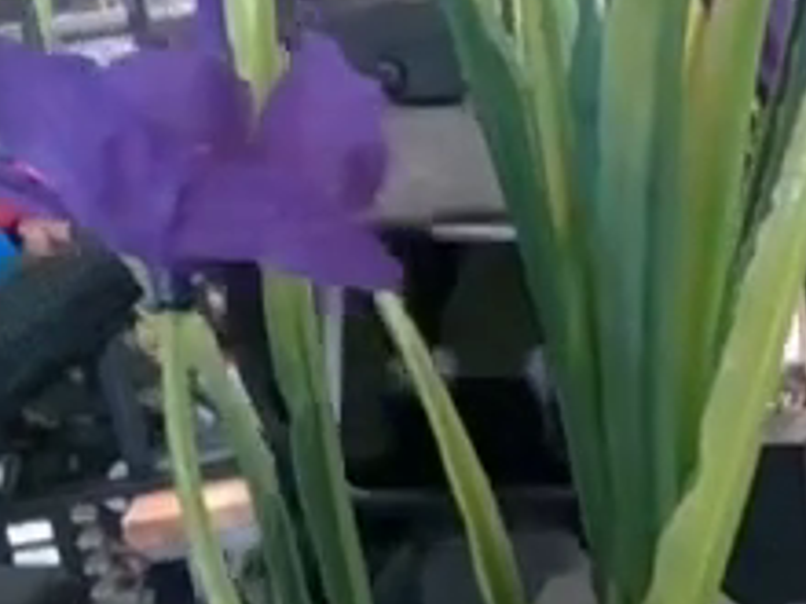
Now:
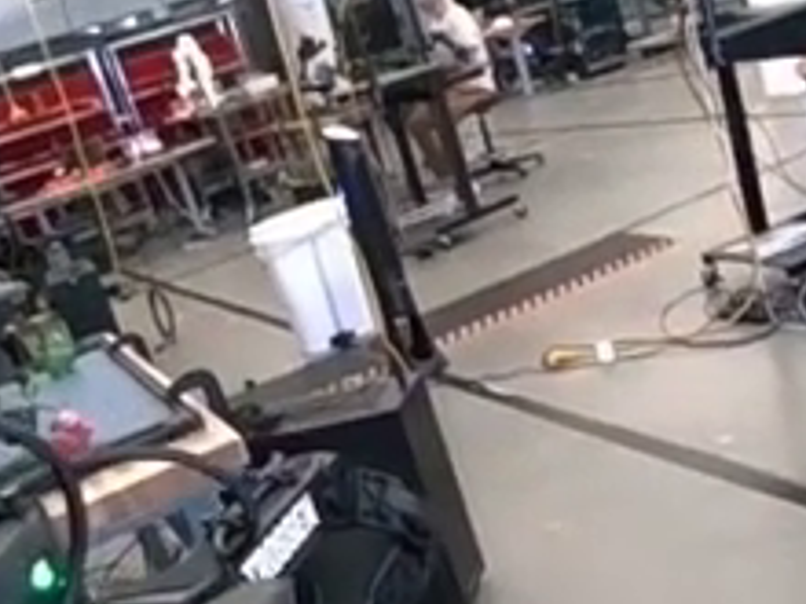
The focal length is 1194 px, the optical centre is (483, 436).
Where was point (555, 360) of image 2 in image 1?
out of view
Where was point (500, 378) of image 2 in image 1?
out of view
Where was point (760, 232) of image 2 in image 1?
out of view
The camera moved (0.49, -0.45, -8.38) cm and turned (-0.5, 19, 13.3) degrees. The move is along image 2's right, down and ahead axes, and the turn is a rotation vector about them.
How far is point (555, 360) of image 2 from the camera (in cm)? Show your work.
In image 1: out of view, so can't triangulate
Estimated depth ≈ 440.1 cm
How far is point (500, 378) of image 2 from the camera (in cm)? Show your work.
In image 1: out of view, so can't triangulate
Estimated depth ≈ 442.3 cm
